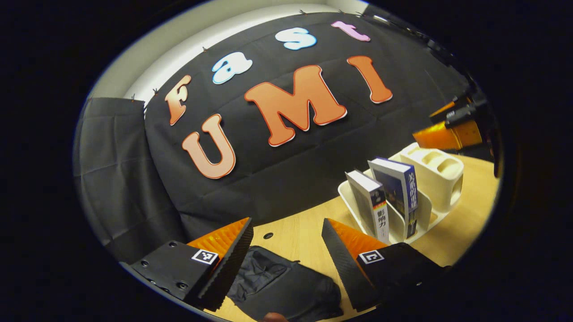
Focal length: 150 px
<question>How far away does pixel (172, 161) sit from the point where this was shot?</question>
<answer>~0.705 meters</answer>
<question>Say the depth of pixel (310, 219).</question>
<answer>~0.627 meters</answer>
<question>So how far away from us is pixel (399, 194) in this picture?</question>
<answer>~0.246 meters</answer>
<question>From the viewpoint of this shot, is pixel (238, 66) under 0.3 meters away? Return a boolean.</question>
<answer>false</answer>
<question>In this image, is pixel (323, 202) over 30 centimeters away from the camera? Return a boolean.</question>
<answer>true</answer>
